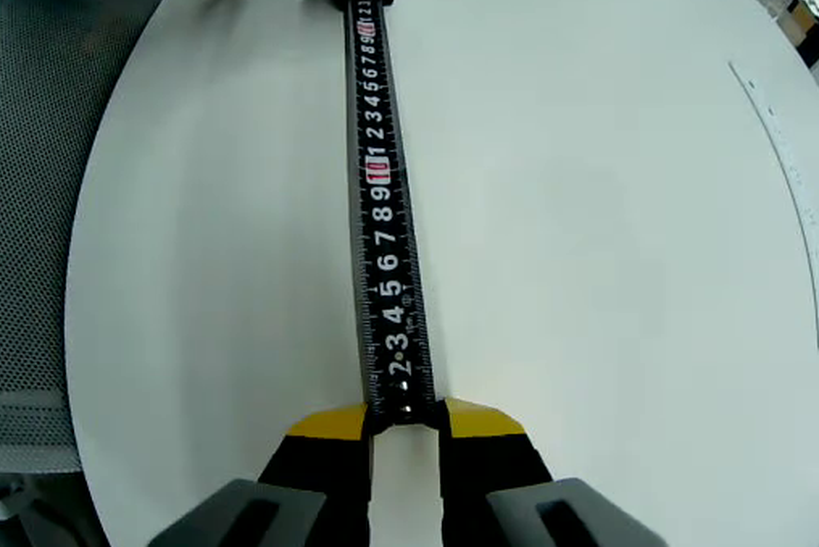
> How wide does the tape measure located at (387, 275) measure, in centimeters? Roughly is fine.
~2 cm
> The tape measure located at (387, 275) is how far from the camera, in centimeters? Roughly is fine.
~13 cm
